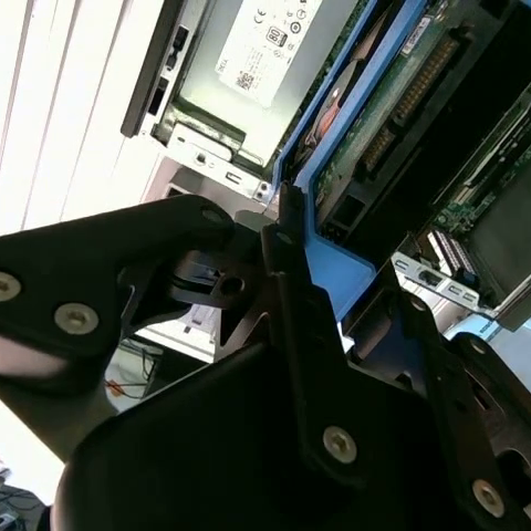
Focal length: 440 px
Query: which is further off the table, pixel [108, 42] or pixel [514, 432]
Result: Pixel [514, 432].
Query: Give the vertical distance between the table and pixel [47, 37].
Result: 0.0 cm.
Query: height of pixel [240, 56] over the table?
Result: 15.6 cm.
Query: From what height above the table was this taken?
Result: 46.7 cm.
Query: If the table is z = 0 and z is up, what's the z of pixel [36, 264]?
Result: 40.8 cm.
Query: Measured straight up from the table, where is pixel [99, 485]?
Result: 43.8 cm.
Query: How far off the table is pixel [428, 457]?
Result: 42.1 cm.
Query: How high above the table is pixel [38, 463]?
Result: 43.1 cm.
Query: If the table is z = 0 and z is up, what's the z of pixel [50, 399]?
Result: 42.4 cm.
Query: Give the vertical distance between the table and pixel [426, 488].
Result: 42.6 cm.
